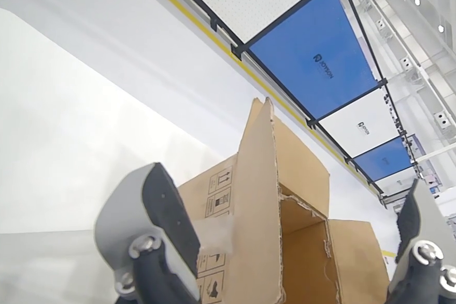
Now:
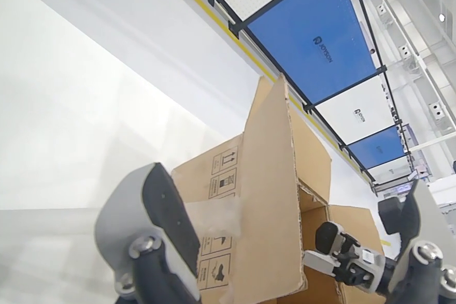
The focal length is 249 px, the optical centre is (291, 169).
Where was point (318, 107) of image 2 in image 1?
[321, 121]
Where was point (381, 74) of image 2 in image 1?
[382, 87]
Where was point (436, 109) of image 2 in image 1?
[441, 118]
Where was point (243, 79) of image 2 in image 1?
[247, 98]
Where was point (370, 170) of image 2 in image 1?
[377, 182]
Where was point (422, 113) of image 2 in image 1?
[427, 123]
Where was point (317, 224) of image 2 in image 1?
[317, 238]
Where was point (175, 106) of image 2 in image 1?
[175, 128]
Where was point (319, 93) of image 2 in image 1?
[322, 108]
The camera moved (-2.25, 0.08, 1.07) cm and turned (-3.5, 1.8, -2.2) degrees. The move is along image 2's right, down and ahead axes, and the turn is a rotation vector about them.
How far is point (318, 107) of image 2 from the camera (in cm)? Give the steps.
In image 1: (321, 121)
Lens distortion: small
With the camera's turn undone = (321, 121) rotated by (3.5, -1.8, 2.2) degrees = (316, 106)
Disparity in x = 316 − 318 = -2 px, too small to triangulate
Depth by eye ≈ 349.0 cm
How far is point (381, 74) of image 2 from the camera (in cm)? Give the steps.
In image 1: (382, 87)
Lens distortion: small
With the camera's turn undone = (382, 87) rotated by (3.5, -1.8, 2.2) degrees = (378, 74)
Disparity in x = 378 − 381 = -3 px, too small to triangulate
Depth by eye ≈ 307.9 cm
